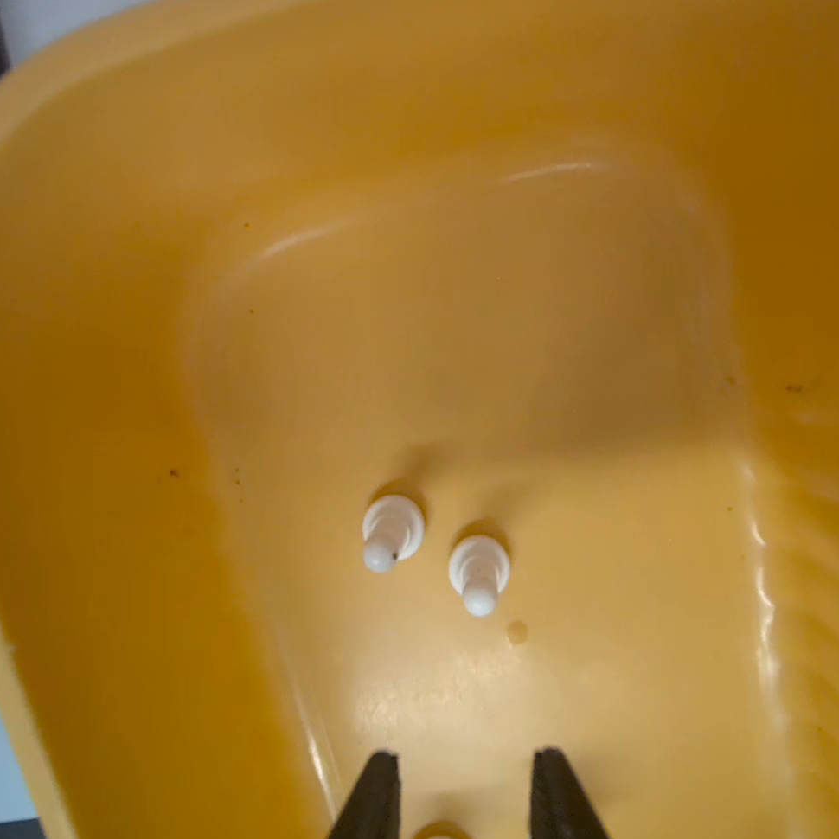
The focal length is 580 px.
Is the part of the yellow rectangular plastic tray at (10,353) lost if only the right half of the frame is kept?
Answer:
yes
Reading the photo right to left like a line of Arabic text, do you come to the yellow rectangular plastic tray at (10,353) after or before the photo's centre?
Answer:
after
